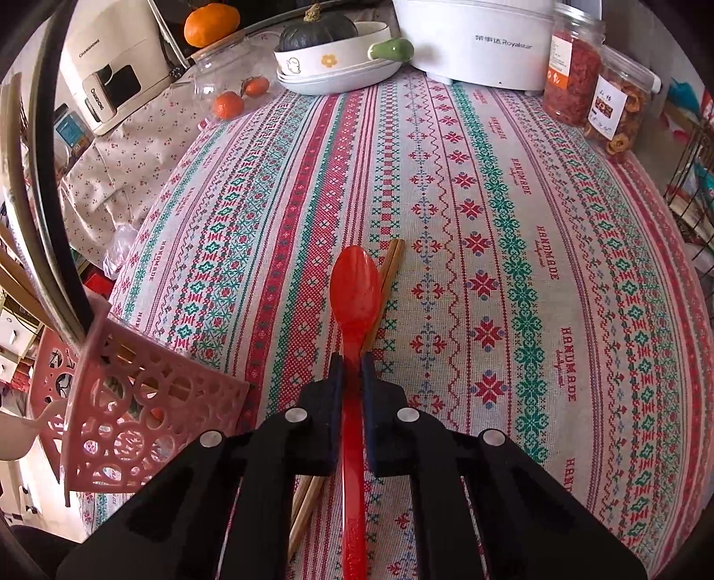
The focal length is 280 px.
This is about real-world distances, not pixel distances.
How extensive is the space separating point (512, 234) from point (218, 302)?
0.640 ft

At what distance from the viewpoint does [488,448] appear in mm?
60

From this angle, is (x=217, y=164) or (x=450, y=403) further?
(x=217, y=164)

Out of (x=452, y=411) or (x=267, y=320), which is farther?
(x=267, y=320)

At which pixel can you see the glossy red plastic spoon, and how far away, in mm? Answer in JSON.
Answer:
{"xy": [356, 285], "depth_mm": 131}

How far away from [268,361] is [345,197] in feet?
0.394

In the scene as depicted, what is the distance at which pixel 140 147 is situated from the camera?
367 mm

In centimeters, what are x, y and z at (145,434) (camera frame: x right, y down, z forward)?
(-7.7, 5.2, 7.1)

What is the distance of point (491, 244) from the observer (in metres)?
0.147

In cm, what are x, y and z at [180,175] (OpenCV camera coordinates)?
(-20.8, -14.5, 26.3)

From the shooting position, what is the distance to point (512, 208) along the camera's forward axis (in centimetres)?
15.5

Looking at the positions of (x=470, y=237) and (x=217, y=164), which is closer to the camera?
(x=470, y=237)

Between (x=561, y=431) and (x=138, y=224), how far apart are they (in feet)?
2.301

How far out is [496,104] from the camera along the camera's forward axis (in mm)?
211

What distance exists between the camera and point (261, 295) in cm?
16.5

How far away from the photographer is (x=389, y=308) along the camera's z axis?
0.143m

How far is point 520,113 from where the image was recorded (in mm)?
197

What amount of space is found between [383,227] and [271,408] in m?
0.124

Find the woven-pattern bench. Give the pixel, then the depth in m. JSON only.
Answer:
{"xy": [490, 222], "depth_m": 0.154}
